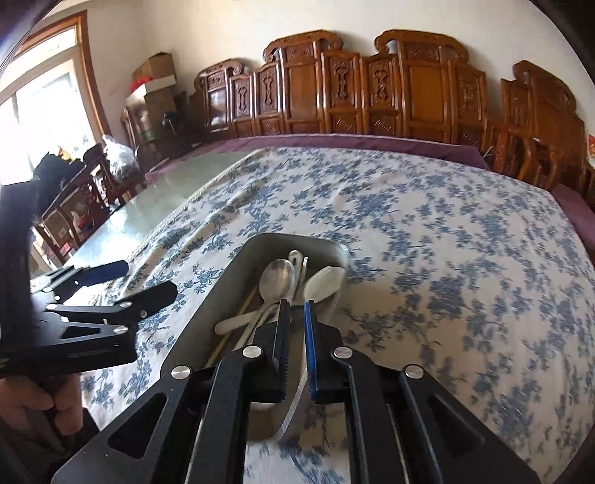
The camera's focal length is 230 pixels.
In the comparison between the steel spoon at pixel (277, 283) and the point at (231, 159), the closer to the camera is the steel spoon at pixel (277, 283).
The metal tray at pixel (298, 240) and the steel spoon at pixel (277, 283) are 5.5 centimeters apart.
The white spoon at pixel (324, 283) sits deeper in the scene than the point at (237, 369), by 17.4 centimeters.
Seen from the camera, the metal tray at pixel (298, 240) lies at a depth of 26.3 centimeters.
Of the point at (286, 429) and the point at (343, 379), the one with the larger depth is the point at (286, 429).
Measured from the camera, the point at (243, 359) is 7.4 centimeters away.
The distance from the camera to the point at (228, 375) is 6.5 centimeters.
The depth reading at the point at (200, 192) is 53.8 centimeters.
